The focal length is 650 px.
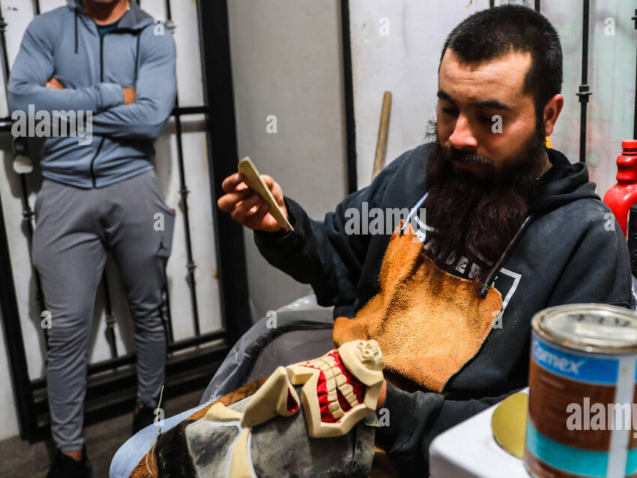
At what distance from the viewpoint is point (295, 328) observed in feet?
4.87

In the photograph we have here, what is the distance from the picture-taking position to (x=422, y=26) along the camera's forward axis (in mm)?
2069

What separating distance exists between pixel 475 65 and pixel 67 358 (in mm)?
1794

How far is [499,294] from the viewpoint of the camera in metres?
1.12

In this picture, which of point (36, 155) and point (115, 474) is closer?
point (115, 474)

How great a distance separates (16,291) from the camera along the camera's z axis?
251 centimetres

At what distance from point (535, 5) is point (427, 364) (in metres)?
1.17

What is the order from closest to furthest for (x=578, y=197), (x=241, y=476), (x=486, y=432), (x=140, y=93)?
(x=486, y=432) → (x=241, y=476) → (x=578, y=197) → (x=140, y=93)

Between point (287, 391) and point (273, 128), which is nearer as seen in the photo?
point (287, 391)

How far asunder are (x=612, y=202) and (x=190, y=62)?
74.5 inches

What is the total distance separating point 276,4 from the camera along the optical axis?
2.52m

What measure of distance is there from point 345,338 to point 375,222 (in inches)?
10.5

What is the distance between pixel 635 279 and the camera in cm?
123

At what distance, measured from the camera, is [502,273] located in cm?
113

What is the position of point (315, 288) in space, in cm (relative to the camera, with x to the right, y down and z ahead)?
(-1, 11, 148)

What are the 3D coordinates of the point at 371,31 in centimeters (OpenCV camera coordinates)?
(19, -71, 225)

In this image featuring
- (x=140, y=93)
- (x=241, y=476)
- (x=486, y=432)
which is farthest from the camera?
(x=140, y=93)

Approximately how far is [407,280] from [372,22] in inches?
50.8

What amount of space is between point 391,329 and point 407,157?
0.40 metres

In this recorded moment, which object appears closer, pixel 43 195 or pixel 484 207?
pixel 484 207

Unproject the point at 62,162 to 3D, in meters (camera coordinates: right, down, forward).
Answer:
(-0.85, -0.25, 2.29)

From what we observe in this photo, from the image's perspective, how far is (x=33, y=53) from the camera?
225 centimetres

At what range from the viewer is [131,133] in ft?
7.58
